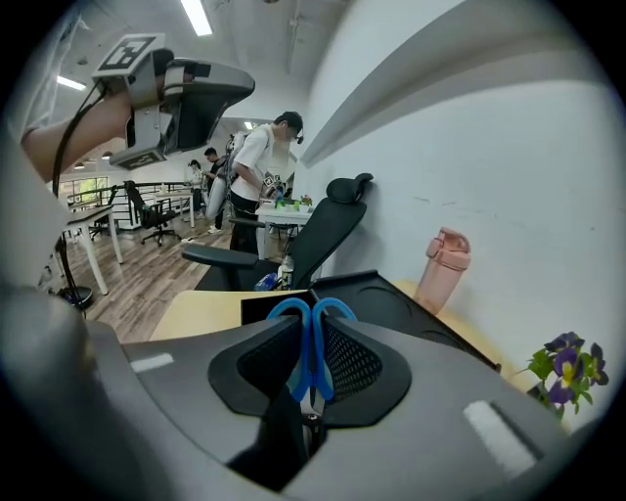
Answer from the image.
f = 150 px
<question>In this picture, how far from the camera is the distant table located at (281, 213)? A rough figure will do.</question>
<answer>103 centimeters</answer>
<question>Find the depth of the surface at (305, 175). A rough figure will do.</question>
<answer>221 centimeters</answer>
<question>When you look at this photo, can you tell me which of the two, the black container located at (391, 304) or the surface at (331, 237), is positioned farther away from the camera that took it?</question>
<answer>the surface at (331, 237)</answer>
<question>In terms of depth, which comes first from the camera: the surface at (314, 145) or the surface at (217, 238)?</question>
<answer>the surface at (314, 145)</answer>
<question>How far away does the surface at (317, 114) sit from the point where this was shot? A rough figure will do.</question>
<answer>110 centimeters</answer>
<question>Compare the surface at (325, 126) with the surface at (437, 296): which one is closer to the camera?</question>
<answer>the surface at (437, 296)</answer>
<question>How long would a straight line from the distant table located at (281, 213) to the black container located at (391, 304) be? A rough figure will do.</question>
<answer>97 centimeters</answer>
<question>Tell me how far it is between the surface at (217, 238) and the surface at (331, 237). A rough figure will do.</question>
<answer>217 centimeters</answer>
